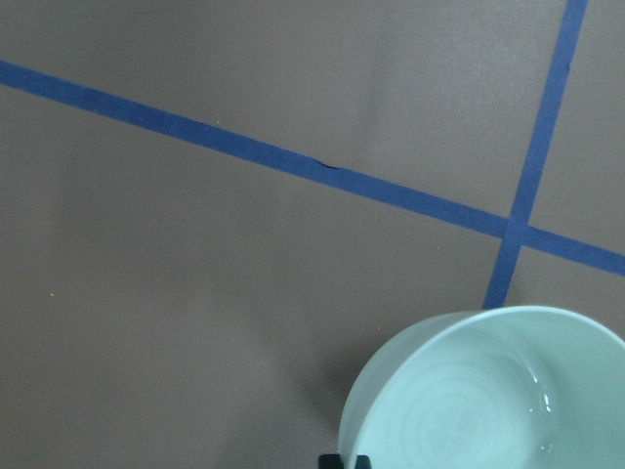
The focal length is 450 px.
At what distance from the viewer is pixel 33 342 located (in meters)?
0.204

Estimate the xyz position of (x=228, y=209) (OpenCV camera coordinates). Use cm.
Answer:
(-3.9, -1.2, 20.7)

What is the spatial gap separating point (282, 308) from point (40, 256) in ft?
0.363

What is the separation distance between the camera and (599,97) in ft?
0.716

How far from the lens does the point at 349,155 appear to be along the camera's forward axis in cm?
21.0

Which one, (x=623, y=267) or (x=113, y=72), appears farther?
(x=623, y=267)

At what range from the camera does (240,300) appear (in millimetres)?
210

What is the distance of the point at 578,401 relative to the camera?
19.2 cm

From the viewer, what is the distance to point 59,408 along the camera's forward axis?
20.6cm

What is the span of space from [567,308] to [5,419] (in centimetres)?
26.9

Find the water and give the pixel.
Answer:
(544, 401)

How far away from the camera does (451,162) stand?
0.214m

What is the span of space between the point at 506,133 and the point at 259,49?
0.400 feet

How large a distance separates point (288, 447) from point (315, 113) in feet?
0.515

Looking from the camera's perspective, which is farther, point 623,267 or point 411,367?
point 623,267

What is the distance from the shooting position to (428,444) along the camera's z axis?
0.204 meters

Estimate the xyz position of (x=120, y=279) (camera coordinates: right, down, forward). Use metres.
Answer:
(-0.087, 0.020, 0.205)
